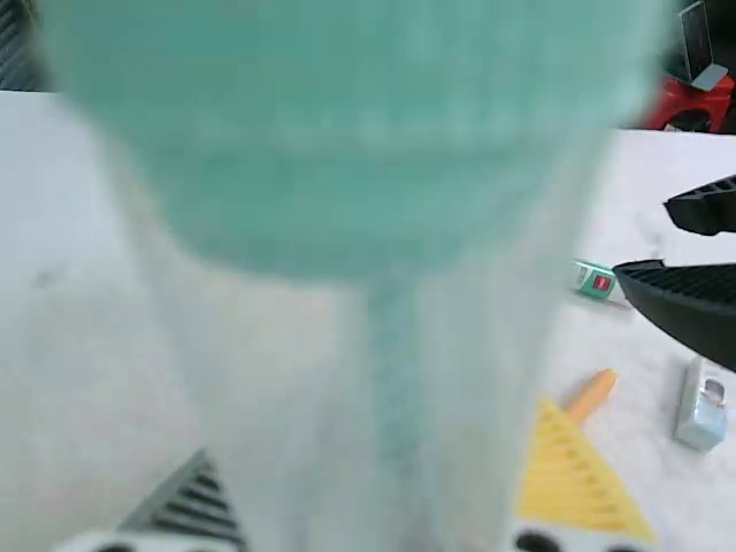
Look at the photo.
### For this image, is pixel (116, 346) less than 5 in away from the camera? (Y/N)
N.

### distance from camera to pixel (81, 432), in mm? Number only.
234

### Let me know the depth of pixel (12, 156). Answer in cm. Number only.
37.3

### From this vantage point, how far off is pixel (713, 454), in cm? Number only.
24.7

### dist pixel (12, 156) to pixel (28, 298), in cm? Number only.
14.9

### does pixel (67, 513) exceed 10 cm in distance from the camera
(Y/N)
Y.

